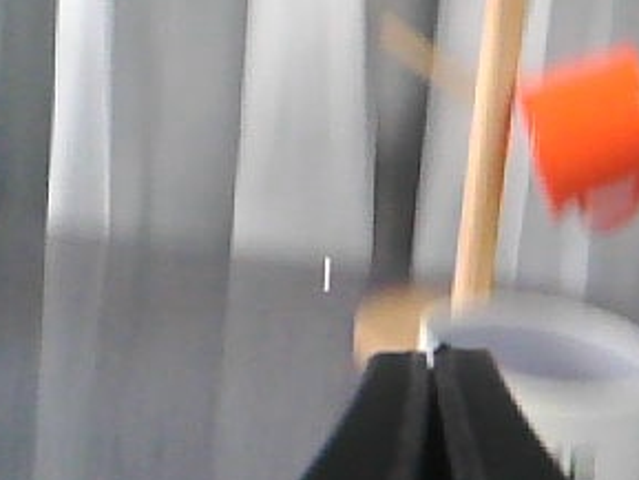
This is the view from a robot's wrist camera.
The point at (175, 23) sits seventy-nine centimetres from the camera.
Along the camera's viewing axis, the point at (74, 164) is eighty-one centimetres out.
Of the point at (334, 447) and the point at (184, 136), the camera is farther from the point at (184, 136).
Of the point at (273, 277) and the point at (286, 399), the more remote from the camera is the point at (273, 277).
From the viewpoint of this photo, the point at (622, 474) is thirty-four centimetres away.
